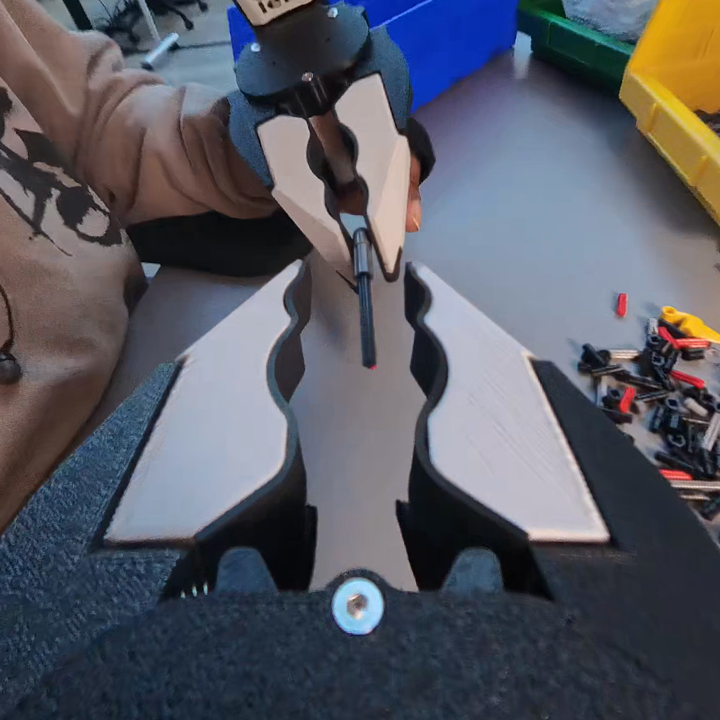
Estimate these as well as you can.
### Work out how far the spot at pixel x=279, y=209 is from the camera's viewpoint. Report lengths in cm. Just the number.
36.4

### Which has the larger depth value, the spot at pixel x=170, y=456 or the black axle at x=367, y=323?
black axle at x=367, y=323

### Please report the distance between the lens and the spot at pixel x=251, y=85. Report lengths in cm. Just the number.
21.5

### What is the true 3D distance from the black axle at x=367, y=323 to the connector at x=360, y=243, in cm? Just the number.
3.9

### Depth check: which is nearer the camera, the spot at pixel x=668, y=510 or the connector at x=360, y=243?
spot at pixel x=668, y=510

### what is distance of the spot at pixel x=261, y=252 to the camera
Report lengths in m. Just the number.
0.342

